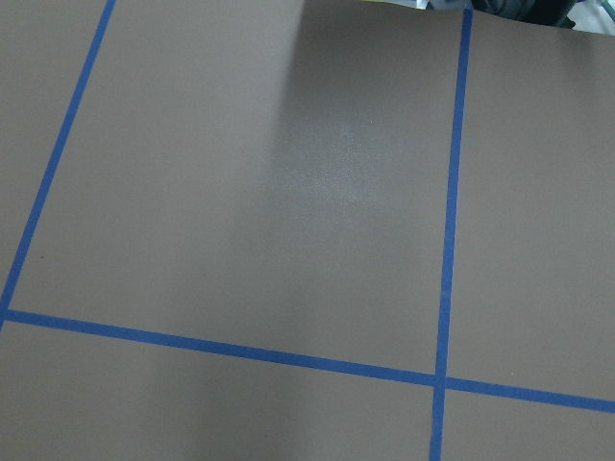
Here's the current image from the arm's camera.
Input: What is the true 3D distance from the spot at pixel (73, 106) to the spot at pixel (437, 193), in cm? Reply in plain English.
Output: Straight line: 38.7 cm.
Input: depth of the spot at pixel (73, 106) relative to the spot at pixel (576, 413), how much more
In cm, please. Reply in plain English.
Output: Close to 7.2 cm.
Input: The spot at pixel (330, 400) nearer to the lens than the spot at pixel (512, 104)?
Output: yes
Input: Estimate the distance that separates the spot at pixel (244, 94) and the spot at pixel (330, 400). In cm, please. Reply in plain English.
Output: ~31.6 cm
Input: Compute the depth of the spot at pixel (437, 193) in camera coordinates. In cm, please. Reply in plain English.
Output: The spot at pixel (437, 193) sits about 44.4 cm away.
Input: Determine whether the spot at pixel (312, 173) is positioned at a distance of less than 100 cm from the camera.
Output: yes
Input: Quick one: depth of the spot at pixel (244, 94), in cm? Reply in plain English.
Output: Estimated at 47.0 cm.
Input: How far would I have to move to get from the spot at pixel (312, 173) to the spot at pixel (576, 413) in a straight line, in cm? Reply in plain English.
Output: Straight line: 32.5 cm.
